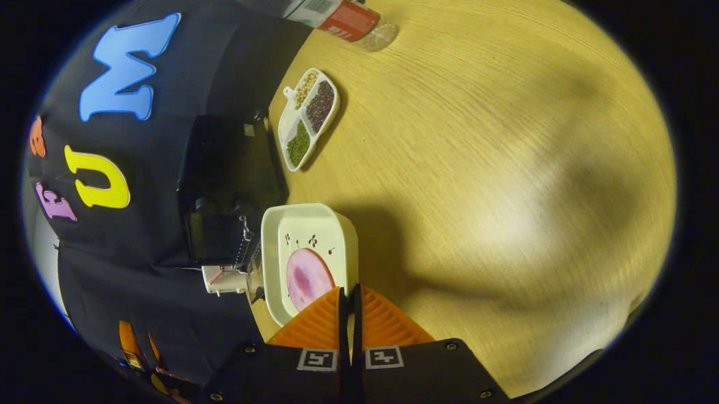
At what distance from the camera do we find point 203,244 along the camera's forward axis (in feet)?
1.23

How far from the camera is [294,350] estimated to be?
6.3 centimetres

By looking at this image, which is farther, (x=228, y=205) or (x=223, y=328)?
(x=223, y=328)

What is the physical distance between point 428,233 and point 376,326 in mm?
97

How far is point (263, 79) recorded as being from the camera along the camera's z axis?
0.43 m

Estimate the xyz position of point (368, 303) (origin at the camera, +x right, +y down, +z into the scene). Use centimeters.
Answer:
(0.6, 6.7, 11.6)

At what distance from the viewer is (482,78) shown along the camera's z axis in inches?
4.84

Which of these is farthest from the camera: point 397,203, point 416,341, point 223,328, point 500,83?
point 223,328

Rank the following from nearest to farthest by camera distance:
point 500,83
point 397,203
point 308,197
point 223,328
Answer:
1. point 500,83
2. point 397,203
3. point 308,197
4. point 223,328

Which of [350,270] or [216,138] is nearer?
[350,270]

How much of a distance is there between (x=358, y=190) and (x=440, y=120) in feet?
0.38

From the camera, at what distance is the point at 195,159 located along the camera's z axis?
286 millimetres

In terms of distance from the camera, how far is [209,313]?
90.8 centimetres

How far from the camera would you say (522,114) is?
0.10 meters

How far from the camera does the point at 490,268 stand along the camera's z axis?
0.12 m

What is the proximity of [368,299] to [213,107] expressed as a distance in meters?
0.59

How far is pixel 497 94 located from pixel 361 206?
173 mm

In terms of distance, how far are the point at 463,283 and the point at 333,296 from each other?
3.70 inches

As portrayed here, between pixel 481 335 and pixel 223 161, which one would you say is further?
pixel 223 161

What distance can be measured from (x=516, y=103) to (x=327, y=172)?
22.9 cm

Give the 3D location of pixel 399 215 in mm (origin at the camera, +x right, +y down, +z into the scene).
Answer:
(35, 13, 189)

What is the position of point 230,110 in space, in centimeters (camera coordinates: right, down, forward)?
(-33.8, -27.5, 46.0)

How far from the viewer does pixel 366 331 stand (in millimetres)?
88
